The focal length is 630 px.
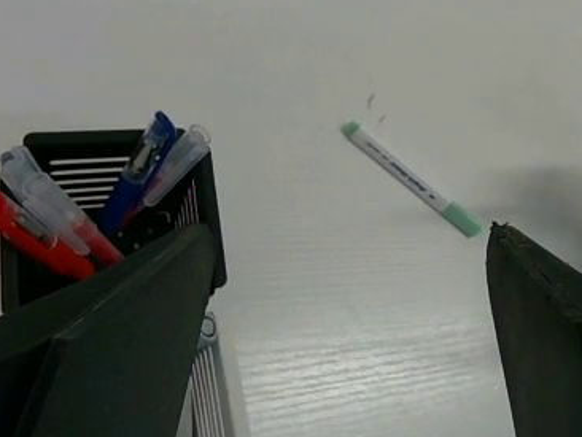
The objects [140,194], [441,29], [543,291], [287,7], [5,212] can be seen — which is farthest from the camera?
[441,29]

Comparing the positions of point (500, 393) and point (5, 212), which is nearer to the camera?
point (5, 212)

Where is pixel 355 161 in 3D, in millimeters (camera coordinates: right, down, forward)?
(46, -41, 441)

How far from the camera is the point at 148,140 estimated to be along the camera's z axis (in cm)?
28.0

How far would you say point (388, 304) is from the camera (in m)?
0.414

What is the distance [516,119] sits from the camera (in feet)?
1.637

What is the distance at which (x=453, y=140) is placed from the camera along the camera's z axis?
1.553 feet

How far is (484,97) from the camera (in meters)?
0.497

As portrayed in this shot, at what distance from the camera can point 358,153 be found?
0.444m

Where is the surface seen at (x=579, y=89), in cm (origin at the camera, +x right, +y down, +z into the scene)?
(26.3, -11.7, 53.4)

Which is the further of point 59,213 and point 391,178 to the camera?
point 391,178

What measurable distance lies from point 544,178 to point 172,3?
0.317 m

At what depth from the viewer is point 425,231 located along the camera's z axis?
0.439 meters

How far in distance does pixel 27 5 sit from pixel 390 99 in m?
0.254

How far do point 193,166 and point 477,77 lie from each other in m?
0.308

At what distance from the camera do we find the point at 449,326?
0.420 metres

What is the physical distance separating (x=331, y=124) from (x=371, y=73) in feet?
0.196

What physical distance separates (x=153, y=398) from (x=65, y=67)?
0.331 m

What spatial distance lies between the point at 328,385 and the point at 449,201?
0.156m

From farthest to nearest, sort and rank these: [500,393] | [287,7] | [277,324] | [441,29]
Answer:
1. [441,29]
2. [287,7]
3. [500,393]
4. [277,324]

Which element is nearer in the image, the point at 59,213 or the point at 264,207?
the point at 59,213

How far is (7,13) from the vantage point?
15.86 inches

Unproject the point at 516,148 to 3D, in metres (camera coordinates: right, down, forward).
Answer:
(0.184, -0.057, 0.488)
